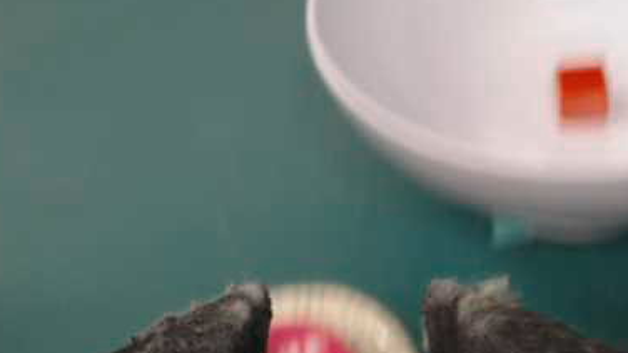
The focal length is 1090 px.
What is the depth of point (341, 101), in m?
0.28
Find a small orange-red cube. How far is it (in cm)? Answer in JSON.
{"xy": [582, 82], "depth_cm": 32.5}
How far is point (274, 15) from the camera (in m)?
0.43
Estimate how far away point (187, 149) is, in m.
0.38
